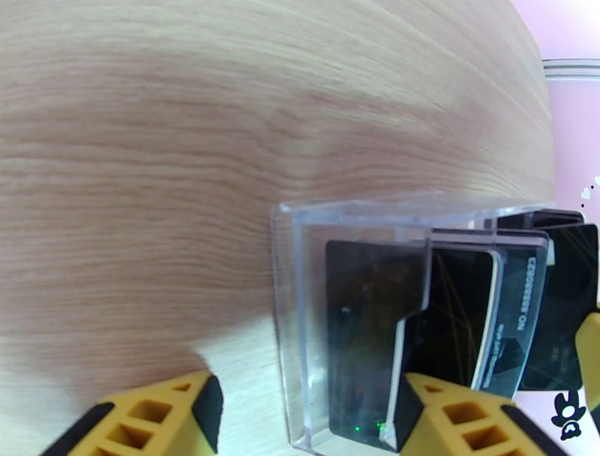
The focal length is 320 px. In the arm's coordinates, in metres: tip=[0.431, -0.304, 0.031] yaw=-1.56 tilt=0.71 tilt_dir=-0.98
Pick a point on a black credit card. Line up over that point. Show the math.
Black credit card: pixel (376, 280)
Going straight down, the gripper lands at: (275, 363)
Offset right in the picture ≈ 0.018 m
Offset up in the picture ≈ 0.035 m
Picture right, in the arm's axes = (cos(yaw), sin(yaw)) = (cos(-1.56), sin(-1.56)) = (0.011, -1.000)
Picture up, in the arm's axes = (-sin(yaw), cos(yaw)) = (1.000, 0.011)
Move = offset right × picture right + offset up × picture up = 0.018 × (0.011, -1.000) + 0.035 × (1.000, 0.011) = (0.035, -0.018) m
Goal = tip + move = (0.431, -0.304) + (0.035, -0.018) = (0.466, -0.322) m
Distance to move = √(0.035² + (-0.018)²) = 0.039 m
Lined up to begin with (within 0.02 m)? 0.039 ≥ 0.02, so no
